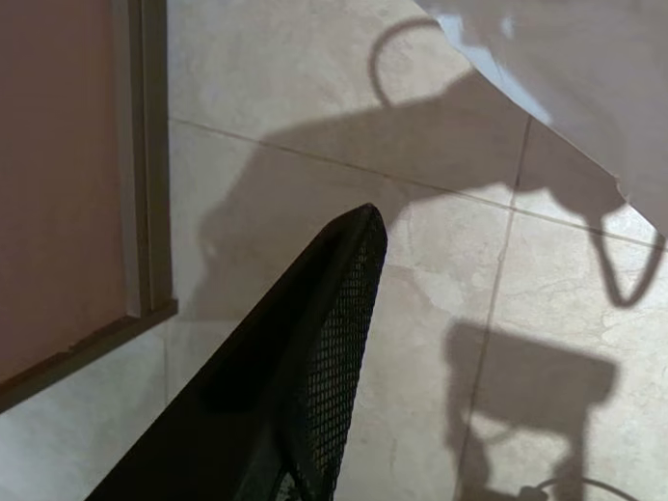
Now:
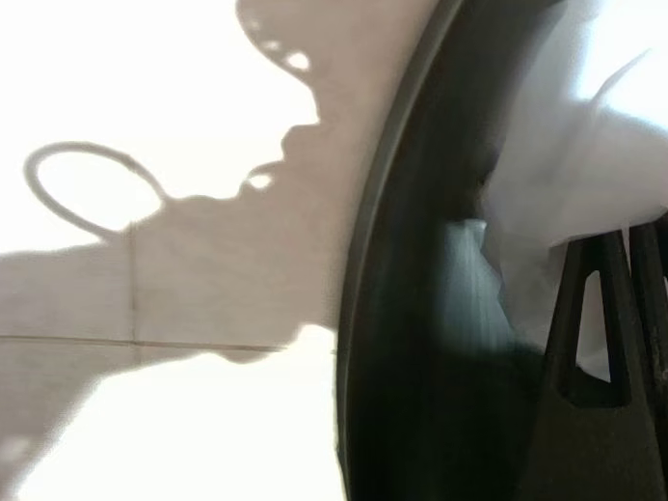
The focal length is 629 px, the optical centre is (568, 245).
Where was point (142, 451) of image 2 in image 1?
[512, 301]
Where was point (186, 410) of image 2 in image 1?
[546, 281]
